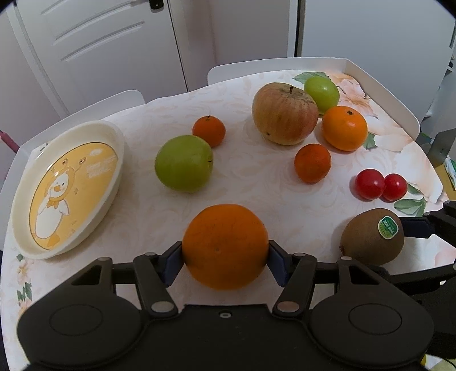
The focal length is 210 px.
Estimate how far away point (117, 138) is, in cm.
21.8
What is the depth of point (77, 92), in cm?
89.2
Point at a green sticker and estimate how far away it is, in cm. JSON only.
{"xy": [388, 228], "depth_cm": 13.1}
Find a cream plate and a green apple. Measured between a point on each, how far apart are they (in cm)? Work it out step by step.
Cream plate: pixel (65, 193), depth ≈ 21.7 cm
Green apple: pixel (184, 160), depth ≈ 17.6 cm
Difference in the image plane ≈ 17.3 cm
Depth difference = 21.7 - 17.6 = 4.1 cm
Straight-line distance = sqrt(difference in the image plane^2 + depth difference^2) = sqrt(17.3^2 + 4.1^2) = 17.8 cm
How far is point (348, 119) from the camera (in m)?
0.19
